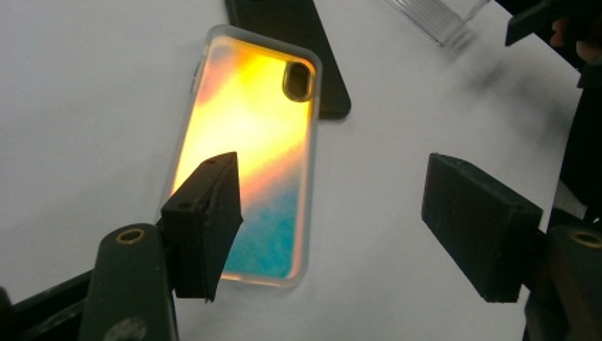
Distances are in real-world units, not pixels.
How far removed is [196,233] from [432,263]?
16.9 cm

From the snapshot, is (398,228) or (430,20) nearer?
(398,228)

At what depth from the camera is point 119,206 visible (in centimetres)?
14.3

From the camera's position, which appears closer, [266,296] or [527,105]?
[266,296]

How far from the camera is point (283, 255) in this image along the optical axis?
0.528ft

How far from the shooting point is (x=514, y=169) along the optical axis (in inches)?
10.94

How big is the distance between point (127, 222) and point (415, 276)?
16.1cm

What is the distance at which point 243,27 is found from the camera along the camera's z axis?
216 mm

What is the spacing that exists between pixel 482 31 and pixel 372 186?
319mm

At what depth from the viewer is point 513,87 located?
351 millimetres

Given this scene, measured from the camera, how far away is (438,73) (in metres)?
0.304

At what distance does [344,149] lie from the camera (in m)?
0.211

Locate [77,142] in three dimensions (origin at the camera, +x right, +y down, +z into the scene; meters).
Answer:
(-0.109, -0.014, 0.149)

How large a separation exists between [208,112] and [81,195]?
0.077 m

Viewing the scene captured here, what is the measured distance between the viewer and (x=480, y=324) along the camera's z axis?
0.187m

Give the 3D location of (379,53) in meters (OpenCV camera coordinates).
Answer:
(0.072, -0.108, 0.283)

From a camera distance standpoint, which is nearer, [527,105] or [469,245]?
[469,245]
